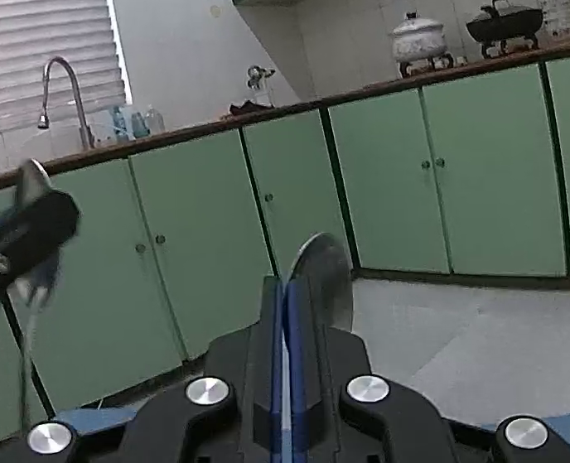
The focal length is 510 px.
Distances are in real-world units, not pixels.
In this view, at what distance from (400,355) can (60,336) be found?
3.281 ft

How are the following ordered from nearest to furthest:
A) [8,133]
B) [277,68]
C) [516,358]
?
[516,358] → [8,133] → [277,68]

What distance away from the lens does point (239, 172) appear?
1.766m

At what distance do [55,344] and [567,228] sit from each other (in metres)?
1.595

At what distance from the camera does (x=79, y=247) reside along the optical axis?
1.391m

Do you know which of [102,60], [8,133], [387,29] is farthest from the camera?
[387,29]

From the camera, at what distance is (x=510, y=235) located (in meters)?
1.609

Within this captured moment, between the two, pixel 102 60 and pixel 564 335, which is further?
pixel 102 60

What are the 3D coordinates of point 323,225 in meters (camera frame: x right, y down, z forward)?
(0.155, -0.022, 2.059)

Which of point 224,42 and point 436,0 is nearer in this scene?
point 436,0

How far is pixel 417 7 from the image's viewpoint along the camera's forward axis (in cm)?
211.8

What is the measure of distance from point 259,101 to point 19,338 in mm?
1586

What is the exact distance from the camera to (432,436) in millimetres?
70

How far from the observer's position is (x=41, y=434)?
0.070 meters

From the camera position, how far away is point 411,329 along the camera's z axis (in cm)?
162.7

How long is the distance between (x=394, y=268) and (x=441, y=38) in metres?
0.947

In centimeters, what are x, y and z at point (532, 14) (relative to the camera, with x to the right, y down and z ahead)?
(87.0, -72.7, 150.0)

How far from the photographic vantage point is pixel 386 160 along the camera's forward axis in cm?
189.6

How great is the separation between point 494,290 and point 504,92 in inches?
27.44

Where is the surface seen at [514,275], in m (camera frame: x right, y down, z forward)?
(0.796, 0.173, 1.651)

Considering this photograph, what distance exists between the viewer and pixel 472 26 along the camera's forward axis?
163.8 centimetres

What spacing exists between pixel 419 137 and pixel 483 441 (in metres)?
1.766
